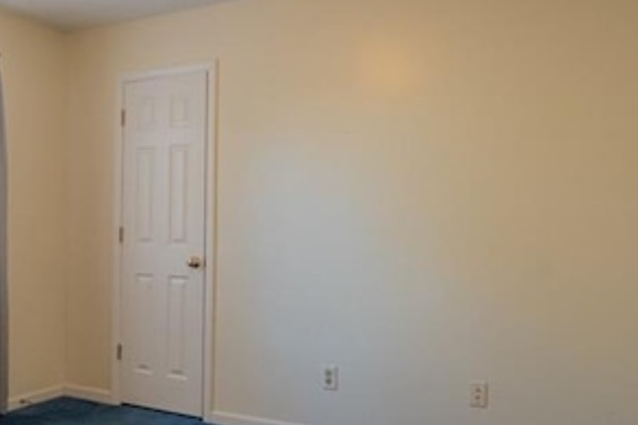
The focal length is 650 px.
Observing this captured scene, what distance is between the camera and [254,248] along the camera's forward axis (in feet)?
12.6

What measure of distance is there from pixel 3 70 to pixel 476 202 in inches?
115

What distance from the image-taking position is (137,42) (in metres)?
4.19

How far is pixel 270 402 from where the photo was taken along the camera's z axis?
3.77 m

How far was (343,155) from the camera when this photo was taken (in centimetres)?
367

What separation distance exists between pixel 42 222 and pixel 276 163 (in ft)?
5.60

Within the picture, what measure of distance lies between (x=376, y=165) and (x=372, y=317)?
810mm

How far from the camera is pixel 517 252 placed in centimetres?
335

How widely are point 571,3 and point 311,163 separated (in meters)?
1.43

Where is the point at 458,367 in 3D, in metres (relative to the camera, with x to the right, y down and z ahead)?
(0.66, 0.77, 3.41)

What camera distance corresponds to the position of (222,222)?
391 cm

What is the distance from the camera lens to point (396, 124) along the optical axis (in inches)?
141

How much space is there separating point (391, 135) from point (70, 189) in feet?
7.46

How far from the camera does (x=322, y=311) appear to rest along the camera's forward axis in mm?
3674

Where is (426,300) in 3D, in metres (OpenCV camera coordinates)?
(0.52, 0.45, 3.47)

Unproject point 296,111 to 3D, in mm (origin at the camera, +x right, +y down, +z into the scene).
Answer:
(-153, -575, 3781)

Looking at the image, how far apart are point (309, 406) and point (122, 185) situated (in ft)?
6.13

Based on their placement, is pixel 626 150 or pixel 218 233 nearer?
pixel 626 150

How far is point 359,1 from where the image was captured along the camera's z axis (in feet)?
12.1

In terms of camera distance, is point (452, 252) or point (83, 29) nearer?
point (452, 252)
